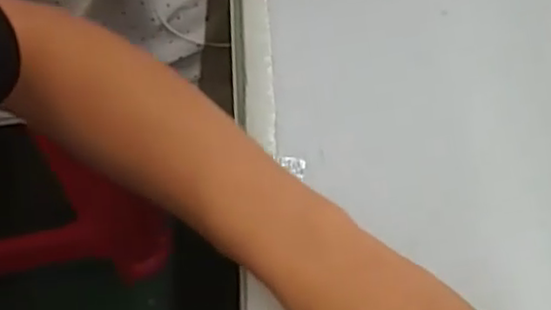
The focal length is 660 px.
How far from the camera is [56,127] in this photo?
0.34 metres

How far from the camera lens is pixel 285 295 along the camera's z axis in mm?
276

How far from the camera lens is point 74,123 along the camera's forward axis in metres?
0.33

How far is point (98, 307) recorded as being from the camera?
0.84 metres

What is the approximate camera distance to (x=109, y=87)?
12.88 inches

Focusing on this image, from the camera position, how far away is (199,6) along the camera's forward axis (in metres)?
0.60

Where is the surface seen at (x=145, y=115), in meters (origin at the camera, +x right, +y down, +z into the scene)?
(-0.062, -0.019, 0.319)

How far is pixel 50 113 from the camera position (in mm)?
340

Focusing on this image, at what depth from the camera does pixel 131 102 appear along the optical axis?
32.2 cm

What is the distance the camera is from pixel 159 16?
0.58 metres
